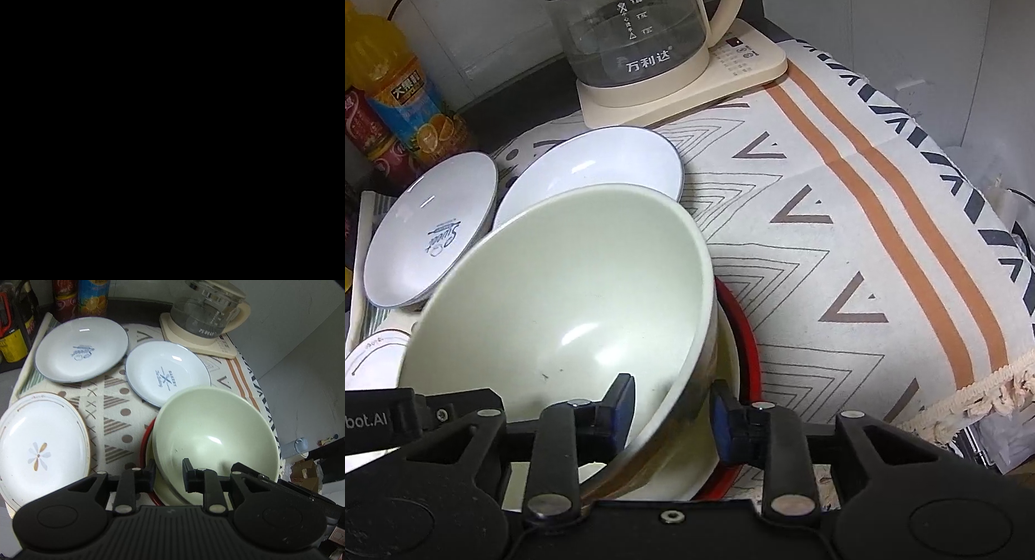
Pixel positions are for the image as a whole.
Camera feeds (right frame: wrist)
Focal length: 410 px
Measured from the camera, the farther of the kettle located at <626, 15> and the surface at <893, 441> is the kettle located at <626, 15>.
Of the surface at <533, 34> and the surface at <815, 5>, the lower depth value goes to the surface at <533, 34>.
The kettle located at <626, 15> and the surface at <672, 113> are 11.0 centimeters apart.
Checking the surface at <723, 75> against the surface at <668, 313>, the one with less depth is the surface at <668, 313>.
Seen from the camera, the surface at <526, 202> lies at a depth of 35.7 centimeters.
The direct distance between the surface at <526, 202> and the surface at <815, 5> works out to 50.9 centimeters.
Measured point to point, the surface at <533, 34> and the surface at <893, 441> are 55.6 centimeters apart.
